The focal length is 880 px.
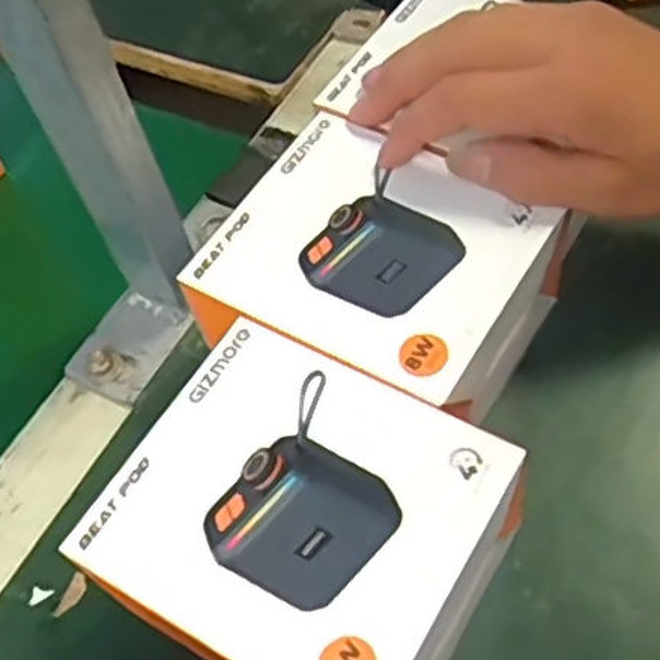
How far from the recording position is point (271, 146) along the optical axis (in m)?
0.450

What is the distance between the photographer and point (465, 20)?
33.0 cm

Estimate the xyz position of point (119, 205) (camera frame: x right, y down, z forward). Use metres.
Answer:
(-0.079, -0.047, 0.337)

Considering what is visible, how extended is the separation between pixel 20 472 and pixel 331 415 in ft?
0.501

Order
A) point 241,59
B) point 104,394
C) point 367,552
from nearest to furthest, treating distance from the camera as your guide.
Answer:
point 367,552, point 104,394, point 241,59

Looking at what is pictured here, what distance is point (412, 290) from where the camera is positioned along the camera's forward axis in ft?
1.012

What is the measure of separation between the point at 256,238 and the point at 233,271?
1.7cm

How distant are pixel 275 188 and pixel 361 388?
0.316 feet

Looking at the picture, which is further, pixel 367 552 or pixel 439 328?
pixel 439 328

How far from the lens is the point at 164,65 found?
19.92 inches

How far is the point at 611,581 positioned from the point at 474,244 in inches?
5.11

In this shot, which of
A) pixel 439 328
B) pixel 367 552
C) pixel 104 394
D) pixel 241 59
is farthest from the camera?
pixel 241 59

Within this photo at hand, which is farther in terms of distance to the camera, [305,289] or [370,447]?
[305,289]

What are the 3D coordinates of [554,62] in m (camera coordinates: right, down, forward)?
(0.077, -0.092, 0.299)

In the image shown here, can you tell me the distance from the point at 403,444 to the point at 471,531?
0.116ft

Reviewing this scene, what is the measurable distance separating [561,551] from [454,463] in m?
0.076

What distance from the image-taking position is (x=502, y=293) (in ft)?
0.995

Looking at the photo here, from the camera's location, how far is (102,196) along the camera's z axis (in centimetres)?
34.0

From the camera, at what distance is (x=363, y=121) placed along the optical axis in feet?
1.160

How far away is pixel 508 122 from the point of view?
0.306 m

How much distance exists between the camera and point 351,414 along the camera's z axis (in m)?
0.286

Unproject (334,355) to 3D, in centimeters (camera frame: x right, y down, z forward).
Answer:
(0.2, 0.9, 29.8)

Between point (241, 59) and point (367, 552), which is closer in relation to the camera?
point (367, 552)
